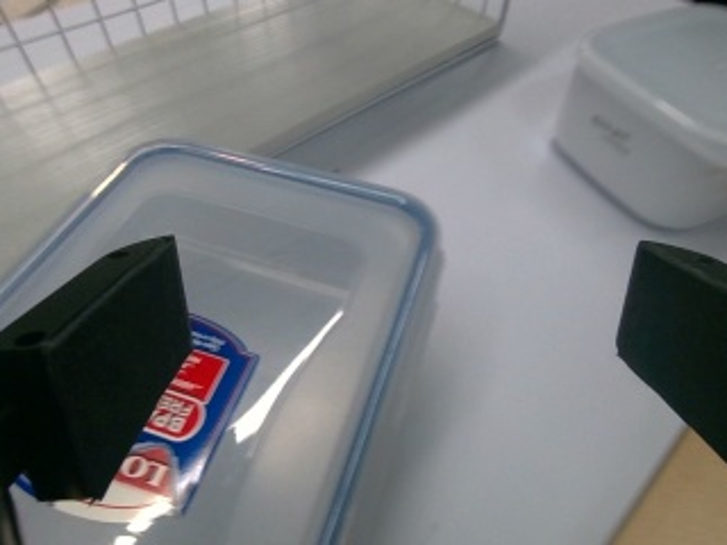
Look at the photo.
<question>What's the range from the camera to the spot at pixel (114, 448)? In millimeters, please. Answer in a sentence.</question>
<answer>The spot at pixel (114, 448) lies at roughly 77 mm from the camera.</answer>
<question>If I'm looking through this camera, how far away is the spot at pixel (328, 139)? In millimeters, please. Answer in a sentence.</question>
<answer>The depth at the spot at pixel (328, 139) is 303 mm.</answer>
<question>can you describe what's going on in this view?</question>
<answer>a clear plastic container with a bluish rim and a blue, red and white label sits between two dark gripper fingers on a pale surface. behind it is part of a wire rack or basket, and a white tub-like container is at the upper right. the picture is a bit blurry.</answer>
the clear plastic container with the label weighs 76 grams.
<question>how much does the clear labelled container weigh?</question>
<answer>76 grams</answer>
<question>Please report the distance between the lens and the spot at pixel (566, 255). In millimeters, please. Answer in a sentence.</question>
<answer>The distance from the camera to the spot at pixel (566, 255) is 254 mm.</answer>
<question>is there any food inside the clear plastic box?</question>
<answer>no, there's no food in it.</answer>
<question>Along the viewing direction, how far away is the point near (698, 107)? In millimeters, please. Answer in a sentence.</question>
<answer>The point near (698, 107) has a depth from the camera of 231 mm.</answer>
